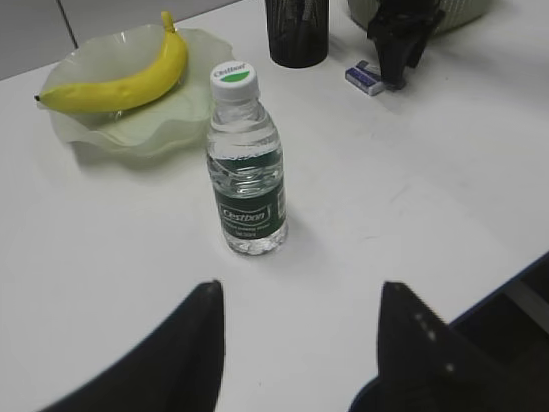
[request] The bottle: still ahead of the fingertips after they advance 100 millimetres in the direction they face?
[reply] Yep
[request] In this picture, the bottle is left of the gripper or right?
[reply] Left
